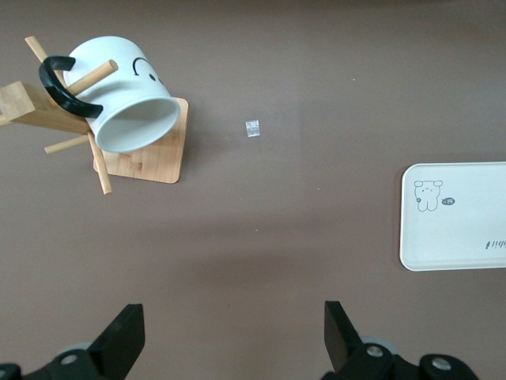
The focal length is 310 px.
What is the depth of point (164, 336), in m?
0.618
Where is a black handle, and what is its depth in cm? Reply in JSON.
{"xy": [77, 107], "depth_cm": 26.8}
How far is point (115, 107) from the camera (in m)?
0.289
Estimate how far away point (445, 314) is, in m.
0.645
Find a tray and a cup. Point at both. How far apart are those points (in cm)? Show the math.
Tray: at (452, 202), depth ≈ 61.9 cm
Cup: at (127, 100), depth ≈ 29.1 cm
Difference across the image ≈ 53.4 cm
Depth difference = 61.9 - 29.1 = 32.8 cm
Distance = √(difference across the image² + depth difference²) = √(53.4² + 32.8²) = 62.7 cm
